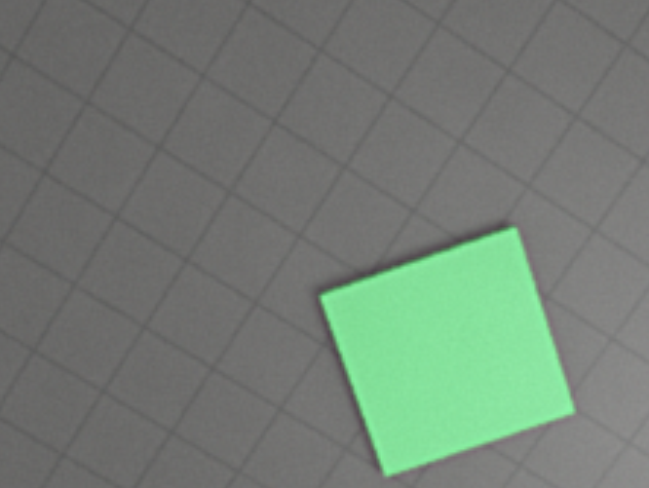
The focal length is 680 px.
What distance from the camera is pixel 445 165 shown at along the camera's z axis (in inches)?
9.81

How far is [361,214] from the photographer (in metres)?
0.25

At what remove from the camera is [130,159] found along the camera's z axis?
0.24 m

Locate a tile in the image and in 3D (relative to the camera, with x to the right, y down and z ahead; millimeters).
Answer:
(448, 352), at (46, 39, 261)

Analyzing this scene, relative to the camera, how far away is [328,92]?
0.24 metres

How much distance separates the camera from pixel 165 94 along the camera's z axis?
23.7 cm

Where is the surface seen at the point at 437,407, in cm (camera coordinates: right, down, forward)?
(4.2, 6.1, 26.5)

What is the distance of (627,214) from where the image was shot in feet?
0.85

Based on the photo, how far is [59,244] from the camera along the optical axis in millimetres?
245

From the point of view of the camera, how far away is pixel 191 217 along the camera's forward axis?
247mm

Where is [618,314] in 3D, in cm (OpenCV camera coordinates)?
(11.0, 2.5, 26.6)
